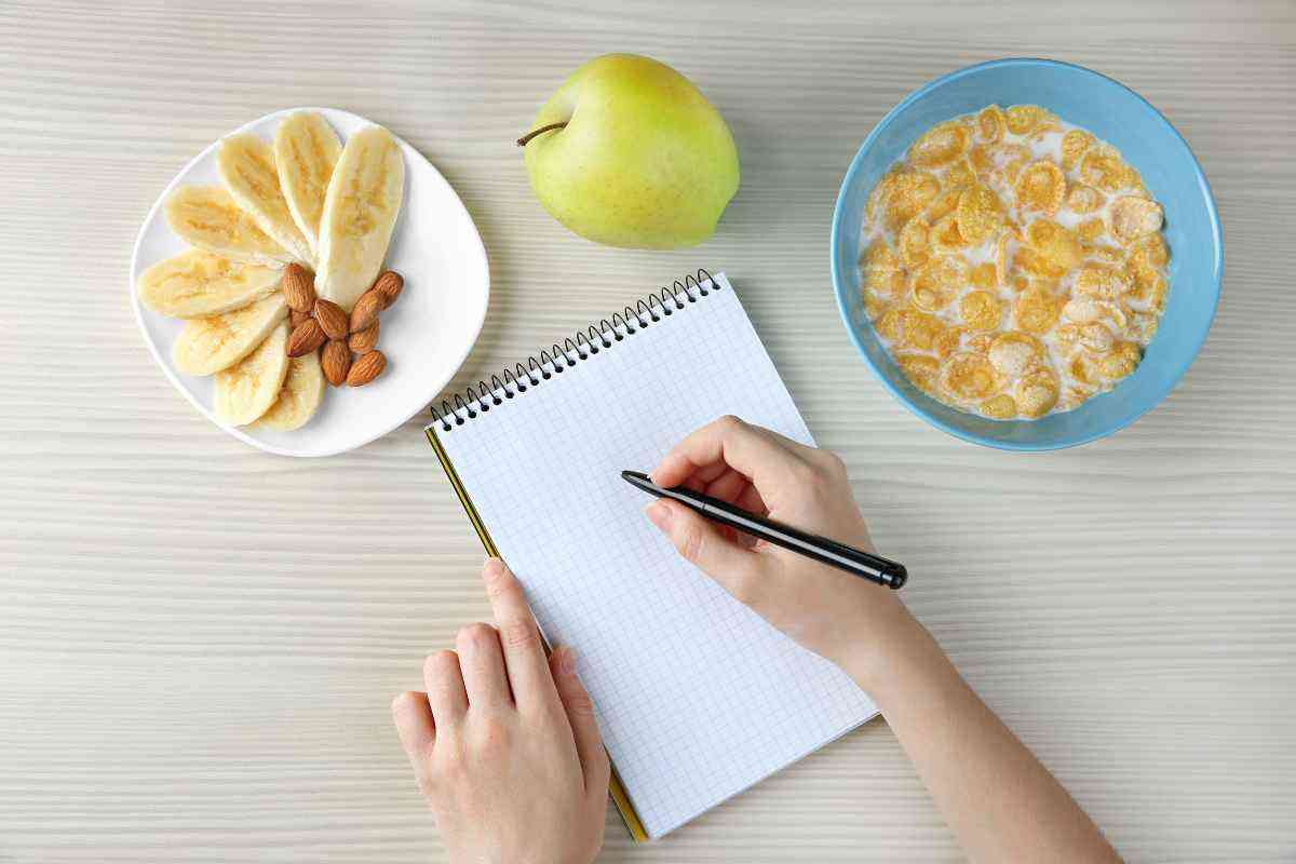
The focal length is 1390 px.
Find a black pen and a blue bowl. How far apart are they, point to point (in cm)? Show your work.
Black pen: at (779, 534), depth: about 55.9 cm
Blue bowl: at (1159, 179), depth: about 61.8 cm
Offset in the image plane: about 23.2 cm
Depth offset = 61.8 - 55.9 = 5.9 cm
Distance = sqrt(offset in the image plane^2 + depth offset^2) = sqrt(23.2^2 + 5.9^2) = 23.9 cm
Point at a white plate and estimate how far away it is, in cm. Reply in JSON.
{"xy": [406, 325], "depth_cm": 64.2}
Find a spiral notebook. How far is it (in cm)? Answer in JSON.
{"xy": [621, 570], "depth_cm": 63.8}
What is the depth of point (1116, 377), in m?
0.618
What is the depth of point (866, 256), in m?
0.626
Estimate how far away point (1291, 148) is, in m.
0.658
